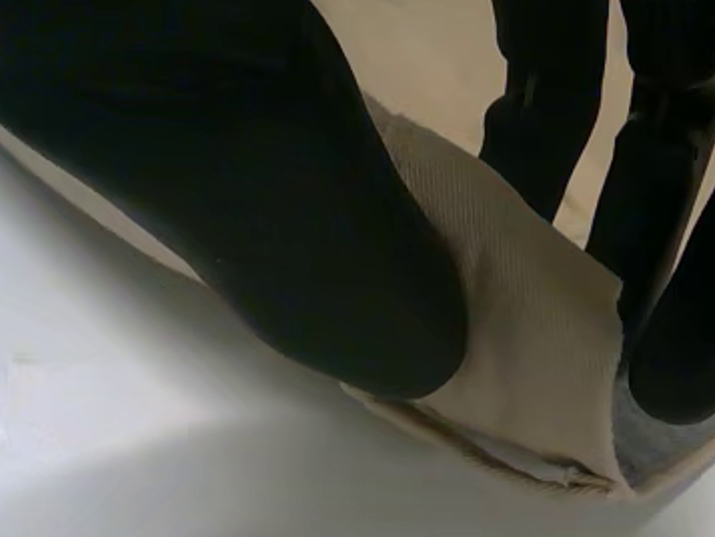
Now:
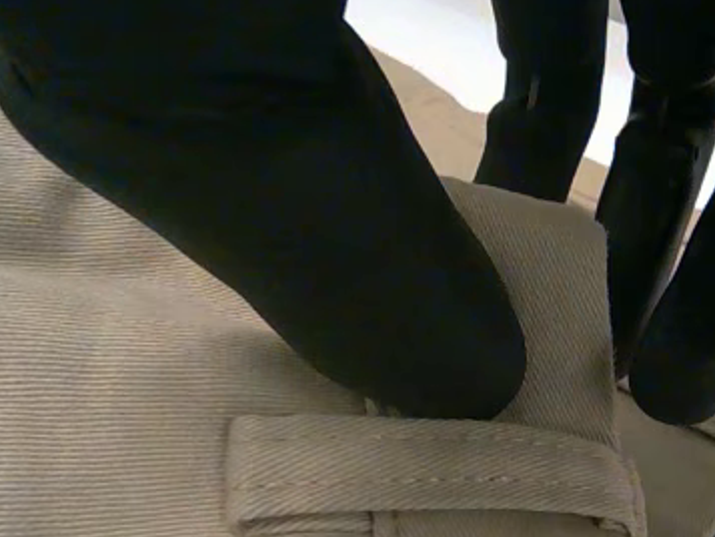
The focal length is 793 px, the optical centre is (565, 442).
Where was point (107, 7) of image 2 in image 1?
on the gripper
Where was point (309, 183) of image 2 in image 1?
on the gripper
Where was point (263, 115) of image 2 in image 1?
on the gripper
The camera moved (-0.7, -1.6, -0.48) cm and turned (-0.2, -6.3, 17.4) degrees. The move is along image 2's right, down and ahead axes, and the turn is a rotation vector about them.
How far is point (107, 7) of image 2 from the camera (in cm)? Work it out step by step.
Match in image 1: it moves with the camera, so can't triangulate
Depth: about 5.4 cm
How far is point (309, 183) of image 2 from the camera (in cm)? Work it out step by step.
Match in image 1: it moves with the camera, so can't triangulate
Depth: about 6.7 cm
